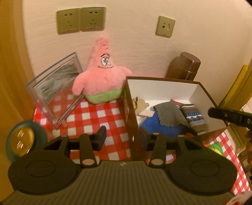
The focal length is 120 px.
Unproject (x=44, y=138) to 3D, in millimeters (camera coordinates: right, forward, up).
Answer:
(-135, 163, -67)

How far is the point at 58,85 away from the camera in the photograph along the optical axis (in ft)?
1.081

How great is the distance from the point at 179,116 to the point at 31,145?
1.422 feet

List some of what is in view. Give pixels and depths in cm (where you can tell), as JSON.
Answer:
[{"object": "striped sock", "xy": [194, 118], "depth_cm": 41.9}, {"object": "clear acrylic case", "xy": [55, 93]}, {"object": "pink star plush", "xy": [101, 79], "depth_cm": 36.6}, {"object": "blue cloth", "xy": [159, 127], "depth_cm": 36.2}, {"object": "grey cloth", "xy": [170, 115], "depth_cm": 39.6}, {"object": "brown metal flask", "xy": [186, 66], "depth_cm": 46.1}]

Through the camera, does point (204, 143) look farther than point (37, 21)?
Yes

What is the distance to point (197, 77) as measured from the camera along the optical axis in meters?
0.711

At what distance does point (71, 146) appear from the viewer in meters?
0.088

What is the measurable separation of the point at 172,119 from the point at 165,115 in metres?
0.029

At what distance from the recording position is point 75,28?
33.0 cm

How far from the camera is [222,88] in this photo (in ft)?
3.278

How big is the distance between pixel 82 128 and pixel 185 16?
2.104ft

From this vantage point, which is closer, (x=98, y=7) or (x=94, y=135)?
(x=94, y=135)

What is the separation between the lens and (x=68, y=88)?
1.229ft

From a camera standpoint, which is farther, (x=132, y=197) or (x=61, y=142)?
(x=61, y=142)

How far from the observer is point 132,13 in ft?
1.146

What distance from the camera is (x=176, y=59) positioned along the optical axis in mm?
552

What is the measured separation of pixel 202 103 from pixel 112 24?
0.491 m

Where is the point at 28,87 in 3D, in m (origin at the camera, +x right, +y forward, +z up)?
(-0.247, 0.233, 0.033)
